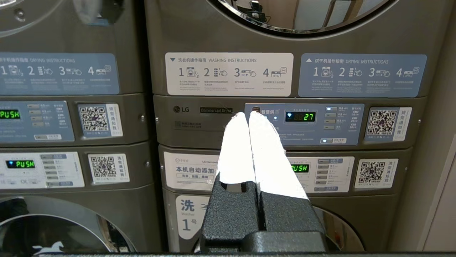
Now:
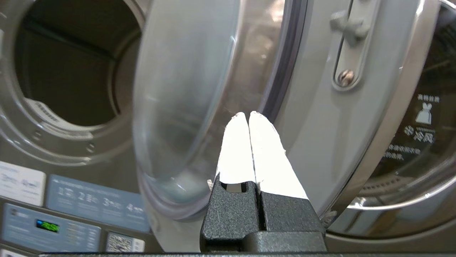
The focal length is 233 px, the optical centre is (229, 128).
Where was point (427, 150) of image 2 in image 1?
out of view
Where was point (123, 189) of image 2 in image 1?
[77, 52]
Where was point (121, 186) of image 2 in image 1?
[74, 49]
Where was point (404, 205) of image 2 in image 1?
out of view
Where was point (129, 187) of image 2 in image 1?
[82, 48]
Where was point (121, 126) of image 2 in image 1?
out of view
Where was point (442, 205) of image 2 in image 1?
out of view
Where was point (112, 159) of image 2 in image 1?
[51, 18]
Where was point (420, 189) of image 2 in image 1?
out of view
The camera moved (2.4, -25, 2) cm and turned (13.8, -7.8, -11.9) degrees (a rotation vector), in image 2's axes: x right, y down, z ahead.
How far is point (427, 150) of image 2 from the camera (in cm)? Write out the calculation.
In image 1: out of view, so can't triangulate
Estimated depth ≈ 42.1 cm
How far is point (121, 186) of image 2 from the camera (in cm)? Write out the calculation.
In image 1: (74, 49)
Lens distortion: small
With the camera's turn undone = (74, 49) rotated by (-13.8, 7.8, 11.9) degrees = (135, 88)
Parallax in y = 88 - 186 = -98 px
Pixels from centre = 88 - 128 = -40 px
Depth = (focal length · move down - pixels from centre · move ahead) / parallax = (233 · (-25) - (-40) · 2) / (-98) = (-5825 - (-80)) / (-98) = -5745 / (-98) = 58.6 cm
